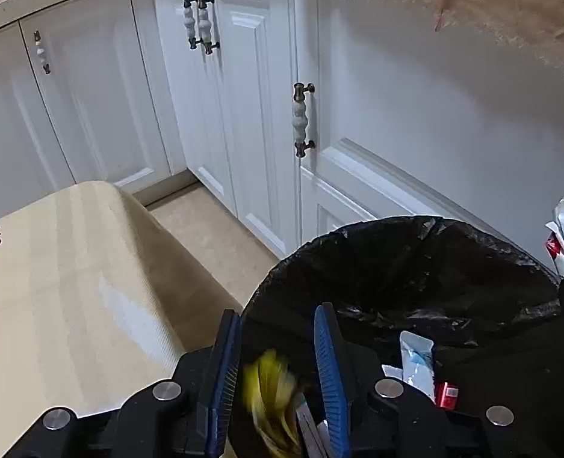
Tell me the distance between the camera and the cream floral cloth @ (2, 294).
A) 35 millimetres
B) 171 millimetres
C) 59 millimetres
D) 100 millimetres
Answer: B
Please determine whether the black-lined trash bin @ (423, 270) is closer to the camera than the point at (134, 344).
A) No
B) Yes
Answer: A
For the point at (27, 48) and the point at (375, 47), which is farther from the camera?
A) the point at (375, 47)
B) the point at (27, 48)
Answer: B
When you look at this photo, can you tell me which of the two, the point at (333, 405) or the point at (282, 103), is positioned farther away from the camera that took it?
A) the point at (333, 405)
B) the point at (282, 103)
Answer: B
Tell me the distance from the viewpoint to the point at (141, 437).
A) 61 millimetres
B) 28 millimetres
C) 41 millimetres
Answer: A
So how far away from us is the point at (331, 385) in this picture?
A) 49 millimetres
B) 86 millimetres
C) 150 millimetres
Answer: B
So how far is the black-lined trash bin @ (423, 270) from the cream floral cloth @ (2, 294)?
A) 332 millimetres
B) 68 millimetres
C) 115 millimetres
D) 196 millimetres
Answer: A
